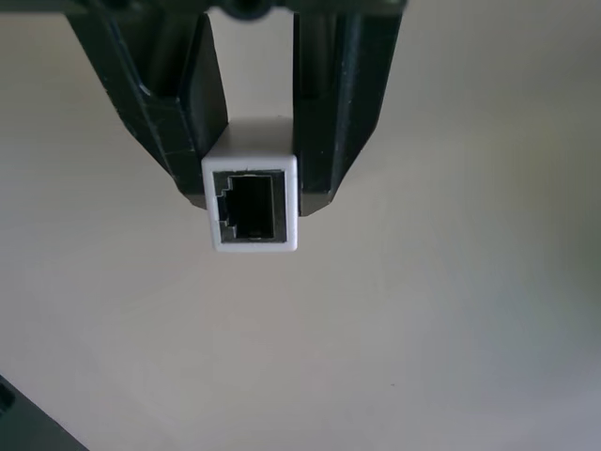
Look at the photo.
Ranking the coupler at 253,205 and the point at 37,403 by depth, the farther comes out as the point at 37,403.
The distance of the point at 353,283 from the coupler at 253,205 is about 7.1 cm.
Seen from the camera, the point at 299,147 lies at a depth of 6.7 cm.
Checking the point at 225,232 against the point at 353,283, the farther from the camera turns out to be the point at 353,283.
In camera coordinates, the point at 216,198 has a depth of 7.3 cm.
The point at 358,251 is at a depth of 13.2 cm.
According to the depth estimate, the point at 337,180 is 7.6 cm from the camera.
